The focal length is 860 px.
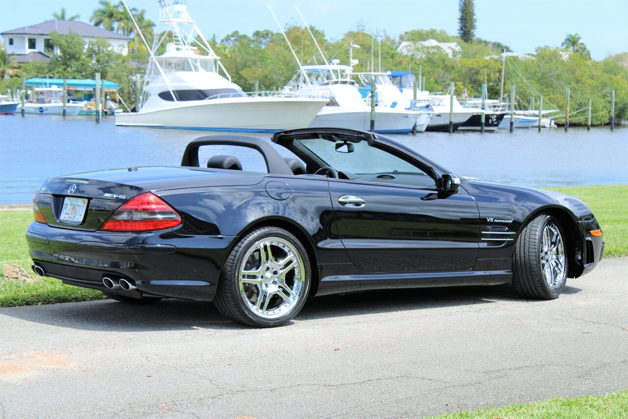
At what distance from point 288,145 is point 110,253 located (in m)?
2.09

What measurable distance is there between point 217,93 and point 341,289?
52470 millimetres

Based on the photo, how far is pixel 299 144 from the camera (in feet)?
23.2

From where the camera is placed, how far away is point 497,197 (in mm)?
7148

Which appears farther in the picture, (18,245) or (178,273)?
(18,245)

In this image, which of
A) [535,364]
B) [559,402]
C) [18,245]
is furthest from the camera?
[18,245]

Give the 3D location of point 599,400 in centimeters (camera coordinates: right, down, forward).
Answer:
(144, 96, 432)

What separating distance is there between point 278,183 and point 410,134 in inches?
2578

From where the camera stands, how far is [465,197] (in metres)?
6.96

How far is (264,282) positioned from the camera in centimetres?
589

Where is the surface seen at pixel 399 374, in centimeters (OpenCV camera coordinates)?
(49, 94, 488)

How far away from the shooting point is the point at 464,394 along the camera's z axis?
178 inches

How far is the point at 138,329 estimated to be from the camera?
19.2ft

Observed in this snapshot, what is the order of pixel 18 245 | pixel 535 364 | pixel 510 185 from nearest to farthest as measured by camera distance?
pixel 535 364 < pixel 510 185 < pixel 18 245

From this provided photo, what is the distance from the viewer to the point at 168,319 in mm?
6234

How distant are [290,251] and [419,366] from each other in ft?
4.48

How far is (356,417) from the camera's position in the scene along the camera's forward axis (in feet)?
13.4

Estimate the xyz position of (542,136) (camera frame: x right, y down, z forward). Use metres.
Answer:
(19.89, -6.39, 74.69)

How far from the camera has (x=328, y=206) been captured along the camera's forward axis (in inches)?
244

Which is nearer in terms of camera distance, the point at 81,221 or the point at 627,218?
the point at 81,221

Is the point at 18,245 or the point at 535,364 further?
the point at 18,245

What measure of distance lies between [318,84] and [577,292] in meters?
60.5

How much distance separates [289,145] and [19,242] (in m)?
5.17
